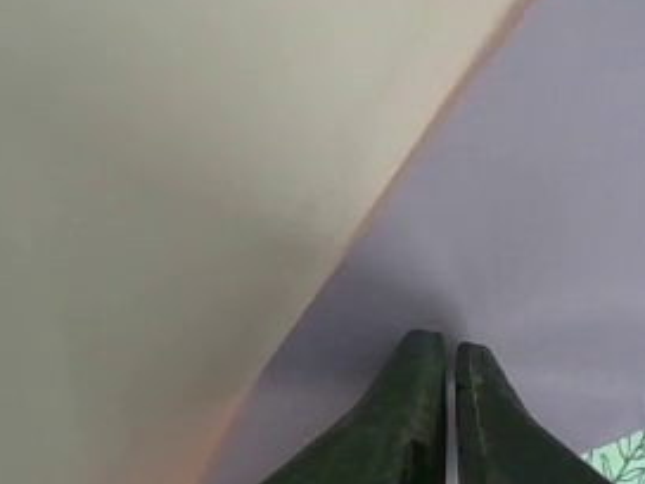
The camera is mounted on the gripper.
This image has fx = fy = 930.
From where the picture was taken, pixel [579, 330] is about 159 mm away.
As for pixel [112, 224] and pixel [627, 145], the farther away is pixel [627, 145].
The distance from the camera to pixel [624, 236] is 158 mm.
